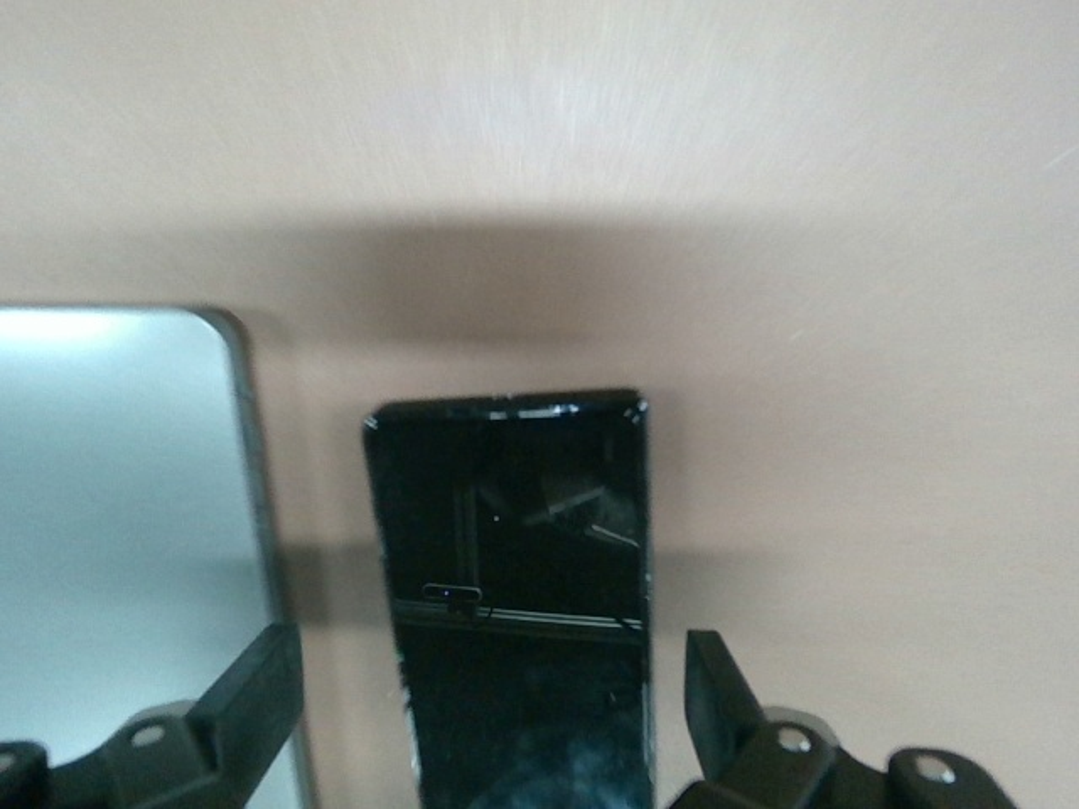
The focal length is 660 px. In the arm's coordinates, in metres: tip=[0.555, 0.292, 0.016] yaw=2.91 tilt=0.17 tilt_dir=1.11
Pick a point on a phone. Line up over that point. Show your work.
Phone: pixel (515, 575)
Spot straight below the gripper: (502, 634)
Error right in the image ≈ 0.003 m
Error up in the image ≈ 0.017 m
Image right, in the arm's axes = (cos(yaw), sin(yaw)) = (cos(2.91), sin(2.91)) = (-0.973, 0.230)
Image up, in the arm's axes = (-sin(yaw), cos(yaw)) = (-0.230, -0.973)
Move = error right * image right + error up * image up = 0.003 * (-0.973, 0.230) + 0.017 * (-0.230, -0.973) = (-0.007, -0.016) m
Target = tip + move = (0.555, 0.292) + (-0.007, -0.016) = (0.548, 0.276) m
Distance to move = sqrt((-0.007)^2 + (-0.016)^2) = 0.017 m
Lined up already (within 0.02 m)? 0.017 < 0.02, so yes
